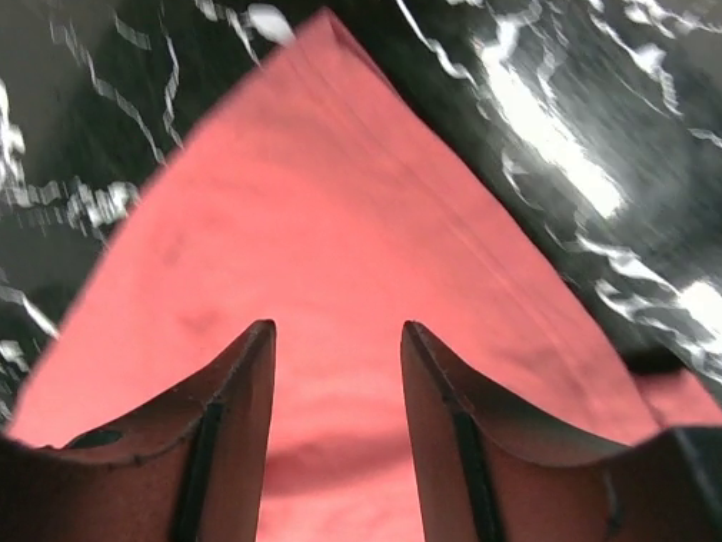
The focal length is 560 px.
> find the forward offset of the cloth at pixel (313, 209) from the fingertips along the gripper's axis
Tell me briefly.
0.088 m from the fingertips.
> Exercise: find the lateral displacement from the fingertips to the cloth. Tell me briefly.
Approximately 0.010 m left.
